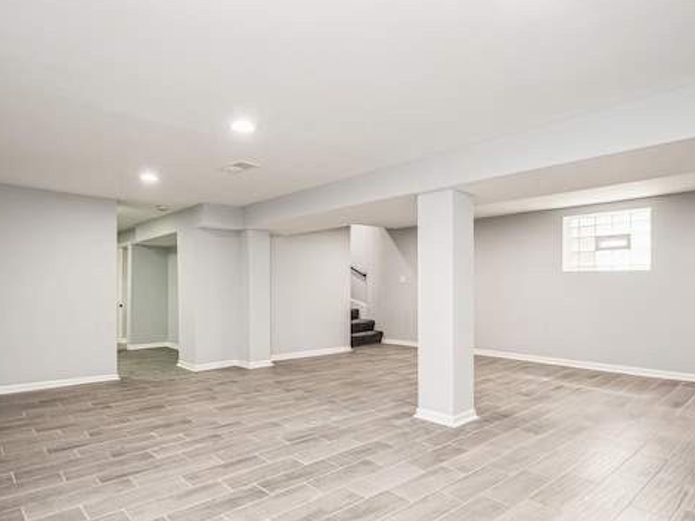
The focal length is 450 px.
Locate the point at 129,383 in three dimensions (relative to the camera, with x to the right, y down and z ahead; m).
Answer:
(-2.98, 1.67, 6.11)

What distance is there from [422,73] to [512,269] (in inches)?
230

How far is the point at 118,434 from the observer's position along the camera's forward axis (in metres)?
3.98

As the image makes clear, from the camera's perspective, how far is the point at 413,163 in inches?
177

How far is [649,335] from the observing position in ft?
20.7

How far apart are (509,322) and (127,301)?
7715 millimetres

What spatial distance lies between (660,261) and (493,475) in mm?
4760

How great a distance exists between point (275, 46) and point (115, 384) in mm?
5359

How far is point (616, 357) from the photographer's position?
6617 mm

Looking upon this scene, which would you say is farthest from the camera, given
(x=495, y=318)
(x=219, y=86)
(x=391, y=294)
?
(x=391, y=294)

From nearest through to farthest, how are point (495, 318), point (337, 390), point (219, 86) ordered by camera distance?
point (219, 86) → point (337, 390) → point (495, 318)

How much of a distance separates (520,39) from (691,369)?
18.8 feet

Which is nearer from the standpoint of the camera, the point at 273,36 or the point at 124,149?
the point at 273,36

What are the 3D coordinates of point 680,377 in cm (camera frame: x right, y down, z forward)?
(436, 153, 601)

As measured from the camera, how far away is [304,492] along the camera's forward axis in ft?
9.41

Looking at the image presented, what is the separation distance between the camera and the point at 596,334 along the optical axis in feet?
22.3

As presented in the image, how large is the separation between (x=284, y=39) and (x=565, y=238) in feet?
20.7

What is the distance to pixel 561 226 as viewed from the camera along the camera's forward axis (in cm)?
727

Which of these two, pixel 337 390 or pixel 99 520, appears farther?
pixel 337 390

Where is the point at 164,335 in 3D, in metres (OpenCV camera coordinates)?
(-4.05, 1.66, 9.90)

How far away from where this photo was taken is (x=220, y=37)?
223 centimetres

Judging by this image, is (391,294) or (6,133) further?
(391,294)

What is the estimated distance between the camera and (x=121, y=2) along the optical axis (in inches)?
75.6
